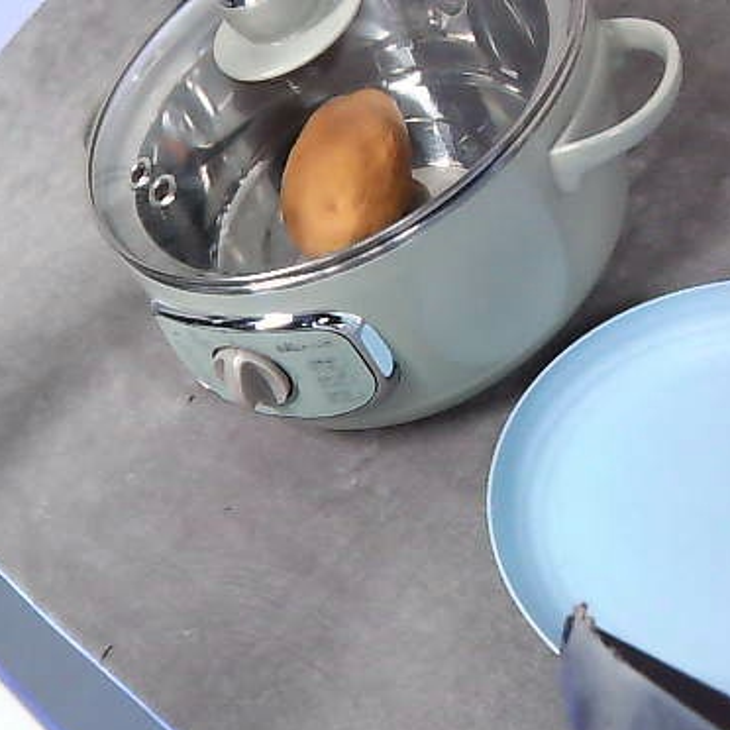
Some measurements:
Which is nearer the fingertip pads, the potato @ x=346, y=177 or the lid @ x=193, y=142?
the potato
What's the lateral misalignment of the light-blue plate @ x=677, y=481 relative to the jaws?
Looks like 182 millimetres to the right.
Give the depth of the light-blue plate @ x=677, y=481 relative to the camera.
That's 382 millimetres.
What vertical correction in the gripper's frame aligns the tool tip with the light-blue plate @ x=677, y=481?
Move 71 millimetres down.
